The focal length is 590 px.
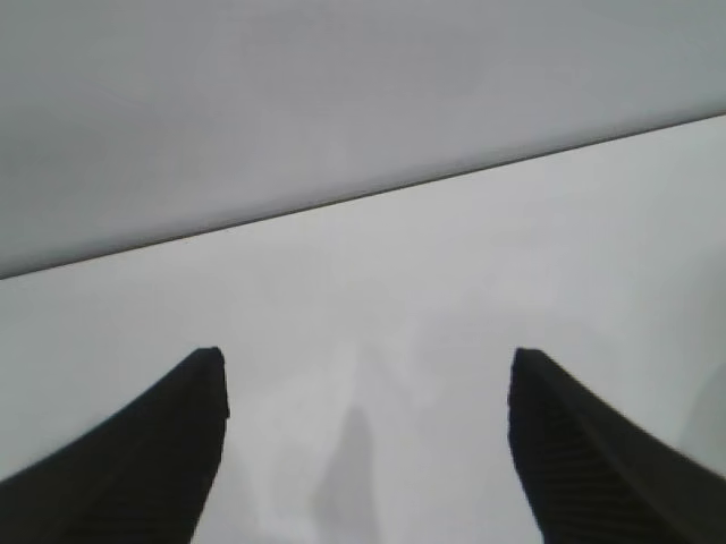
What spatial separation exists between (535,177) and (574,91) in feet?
0.163

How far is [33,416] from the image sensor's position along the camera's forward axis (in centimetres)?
24.1

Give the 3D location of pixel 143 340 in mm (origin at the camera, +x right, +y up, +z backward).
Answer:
(-101, -38, -262)

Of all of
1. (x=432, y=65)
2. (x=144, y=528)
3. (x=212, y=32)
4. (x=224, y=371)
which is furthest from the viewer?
(x=432, y=65)

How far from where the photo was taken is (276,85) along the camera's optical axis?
238 millimetres

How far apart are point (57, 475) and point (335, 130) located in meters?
0.224

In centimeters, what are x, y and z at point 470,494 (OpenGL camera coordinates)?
(4.2, -10.2, -25.0)

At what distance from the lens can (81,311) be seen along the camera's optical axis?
26.3cm

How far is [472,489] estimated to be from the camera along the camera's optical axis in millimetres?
252

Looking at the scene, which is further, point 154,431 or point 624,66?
point 624,66

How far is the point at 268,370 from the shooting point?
263mm

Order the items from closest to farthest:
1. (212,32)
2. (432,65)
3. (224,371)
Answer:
(224,371)
(212,32)
(432,65)

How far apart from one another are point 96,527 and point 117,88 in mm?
186

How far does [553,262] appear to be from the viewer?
307mm

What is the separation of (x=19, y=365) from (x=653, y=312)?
296 mm

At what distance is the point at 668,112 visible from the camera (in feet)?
1.186

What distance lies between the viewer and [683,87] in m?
0.344

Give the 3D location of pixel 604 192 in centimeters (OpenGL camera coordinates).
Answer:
(13.2, 3.6, -33.2)

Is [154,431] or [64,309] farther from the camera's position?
[64,309]

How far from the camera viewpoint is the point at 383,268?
0.963 ft

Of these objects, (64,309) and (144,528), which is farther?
(64,309)

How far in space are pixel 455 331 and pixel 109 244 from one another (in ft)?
0.581

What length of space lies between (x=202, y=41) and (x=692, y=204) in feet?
0.898
